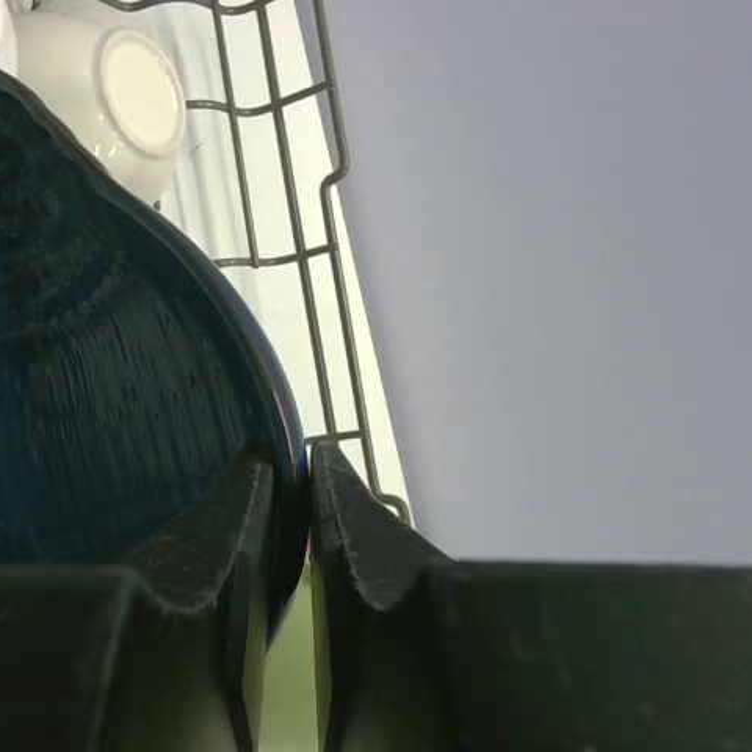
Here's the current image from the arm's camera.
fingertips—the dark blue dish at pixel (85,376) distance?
65 mm
